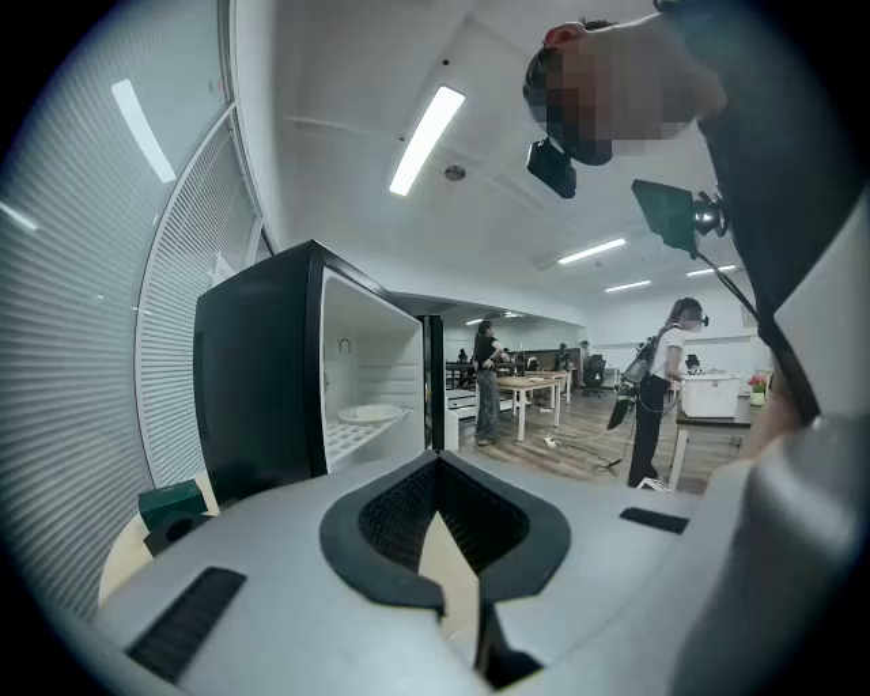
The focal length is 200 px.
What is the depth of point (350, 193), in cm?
224.4
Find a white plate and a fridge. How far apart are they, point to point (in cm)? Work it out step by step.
White plate: at (378, 412), depth ≈ 46.6 cm
Fridge: at (318, 378), depth ≈ 19.2 cm
Gap across the image ≈ 11.7 cm
Depth gap = 46.6 - 19.2 = 27.4 cm
Straight-line distance = sqrt(gap across the image^2 + depth gap^2) = sqrt(11.7^2 + 27.4^2) = 29.8 cm
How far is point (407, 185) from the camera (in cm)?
175.3
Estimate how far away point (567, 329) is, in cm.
533.7
